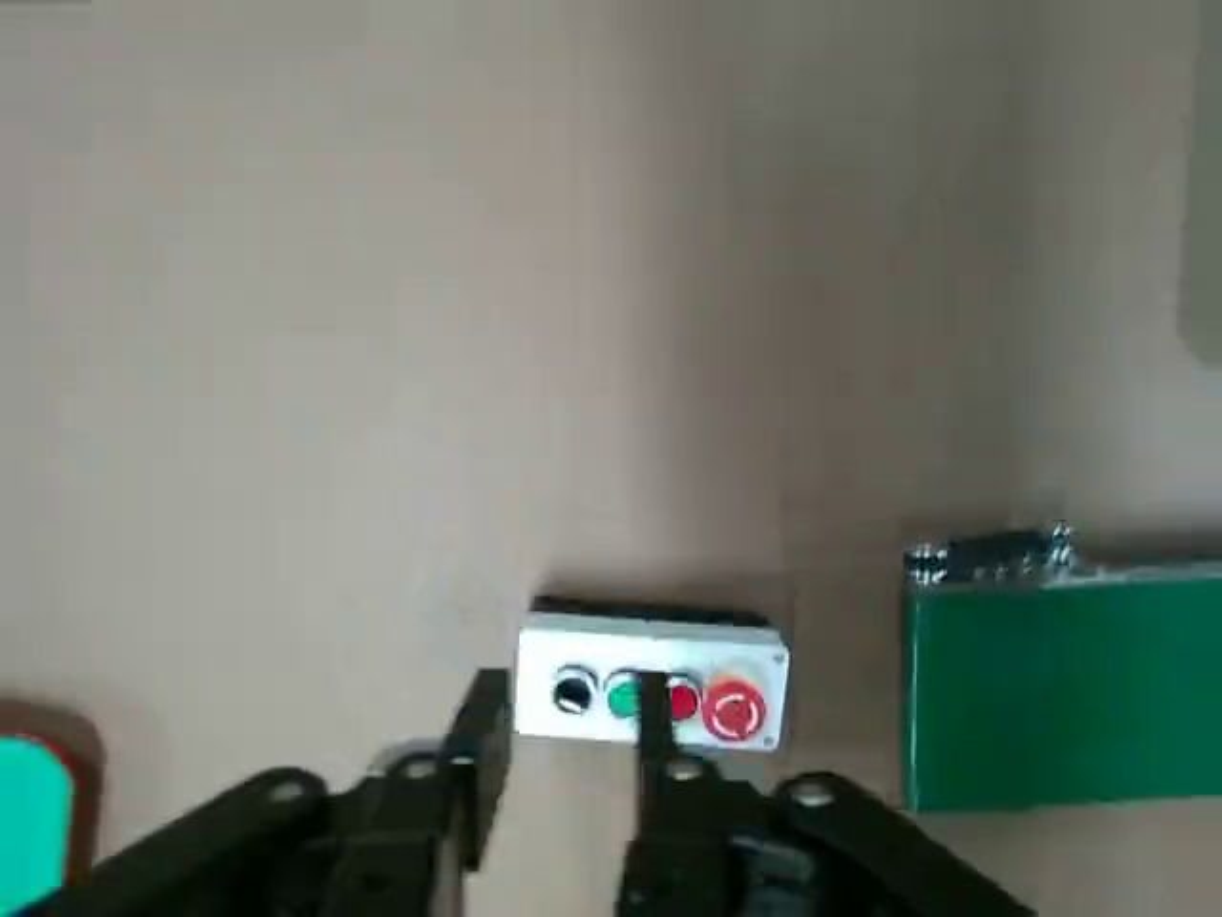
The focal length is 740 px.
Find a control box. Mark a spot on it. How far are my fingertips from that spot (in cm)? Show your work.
Where the fingertips would meet: at (574, 709), depth ~ 15.6 cm
Control box: at (583, 650), depth ~ 46.4 cm
Forward = object depth - fingertip depth = 46.4 - 15.6 = 30.8 cm
Right of the fingertips ~ -1.1 cm
Down from the fingertips ~ 6.3 cm
Distance = sqrt(forward**2 + right**2 + down**2) = sqrt(30.8**2 + (-1.1)**2 + 6.3**2) = 31.5 cm
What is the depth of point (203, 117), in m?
0.471
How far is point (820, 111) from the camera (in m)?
0.478
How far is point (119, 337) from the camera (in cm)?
49.2
